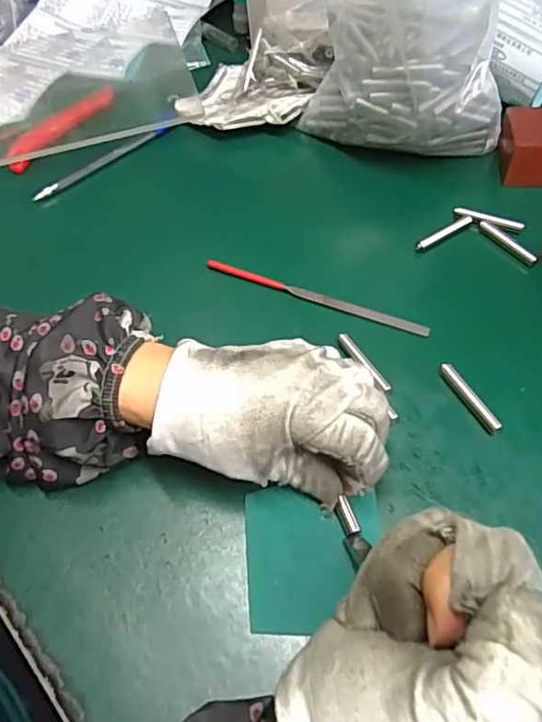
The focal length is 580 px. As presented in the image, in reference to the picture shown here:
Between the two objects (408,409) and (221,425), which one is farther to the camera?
(408,409)

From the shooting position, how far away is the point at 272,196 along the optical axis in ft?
1.570

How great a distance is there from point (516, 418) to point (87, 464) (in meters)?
0.237

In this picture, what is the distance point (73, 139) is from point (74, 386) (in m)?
0.296

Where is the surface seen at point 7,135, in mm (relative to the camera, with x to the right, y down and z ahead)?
(-229, -197, 497)

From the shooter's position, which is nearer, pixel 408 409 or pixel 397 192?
pixel 408 409

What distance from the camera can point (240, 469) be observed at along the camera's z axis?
280mm

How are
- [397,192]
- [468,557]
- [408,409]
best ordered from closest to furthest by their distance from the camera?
[468,557]
[408,409]
[397,192]

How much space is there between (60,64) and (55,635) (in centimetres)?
51.9

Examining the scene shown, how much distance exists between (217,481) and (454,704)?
0.612ft

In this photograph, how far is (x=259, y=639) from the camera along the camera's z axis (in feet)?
0.888

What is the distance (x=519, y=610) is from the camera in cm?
14.3

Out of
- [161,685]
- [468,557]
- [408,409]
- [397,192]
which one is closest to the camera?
[468,557]

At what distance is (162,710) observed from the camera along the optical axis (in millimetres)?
252

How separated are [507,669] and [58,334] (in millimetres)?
233

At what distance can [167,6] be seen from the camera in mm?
607

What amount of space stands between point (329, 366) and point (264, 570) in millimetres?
104

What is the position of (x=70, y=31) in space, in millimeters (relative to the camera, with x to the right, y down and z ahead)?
(-210, -347, 595)

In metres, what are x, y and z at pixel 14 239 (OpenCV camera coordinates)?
(-0.215, -0.102, 0.480)

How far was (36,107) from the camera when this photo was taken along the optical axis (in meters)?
0.524

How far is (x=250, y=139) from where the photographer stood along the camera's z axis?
496mm

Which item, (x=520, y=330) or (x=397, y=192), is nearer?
(x=520, y=330)

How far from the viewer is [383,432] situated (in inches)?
11.45
